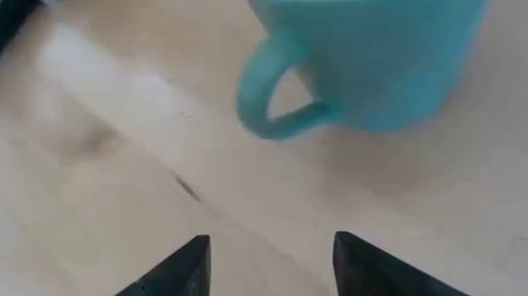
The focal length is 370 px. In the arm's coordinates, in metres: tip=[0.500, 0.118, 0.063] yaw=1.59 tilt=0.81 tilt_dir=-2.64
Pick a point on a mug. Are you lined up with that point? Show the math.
Mug: at (374, 54)
Where the gripper would land if lowered straight down: (326, 275)
Gap right in the picture ≈ 0.035 m
Gap up in the picture ≈ 0.063 m
Picture right, in the arm's axes = (cos(yaw), sin(yaw)) = (cos(1.59), sin(1.59)) = (-0.019, 1.000)
Picture up, in the arm's axes = (-sin(yaw), cos(yaw)) = (-1.000, -0.019)
Move = gap right × picture right + gap up × picture up = 0.035 × (-0.019, 1.000) + 0.063 × (-1.000, -0.019) = (-0.064, 0.034) m
Goal = tip + move = (0.500, 0.118) + (-0.064, 0.034) = (0.436, 0.152) m
Length of the move = √((-0.064)² + 0.034²) = 0.072 m
Lined up (within 0.02 m)? 0.072 ≥ 0.02, so no
